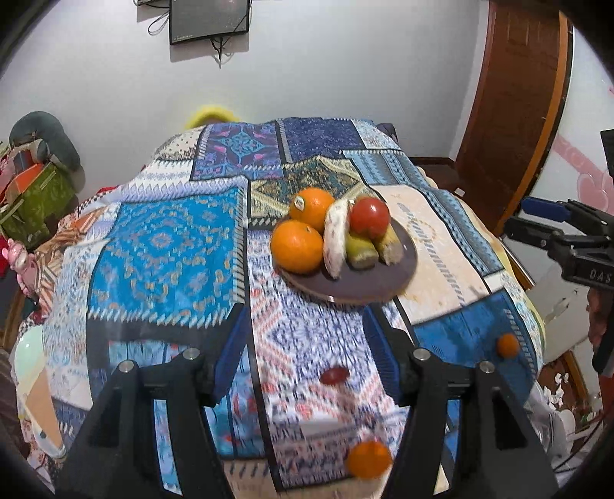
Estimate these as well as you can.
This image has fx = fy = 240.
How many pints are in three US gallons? There are 24 US pints in three US gallons.
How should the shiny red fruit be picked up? Grip it gently around its sides so that it isn't squashed or bruised.
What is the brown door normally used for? Entering and leaving the room
Depth ordering question: the fruit plate at pixel x=407, y=269 in front of the point at x=297, y=92 relative to the camera? Return a boolean. True
What depth does the camera see the point at x=400, y=90 at? ~129.1 cm.
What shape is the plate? Round
What's the z-distance of the point at x=282, y=419 from the camera? ~17.0 cm.
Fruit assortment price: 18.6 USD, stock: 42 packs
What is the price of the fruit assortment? 18.6 USD
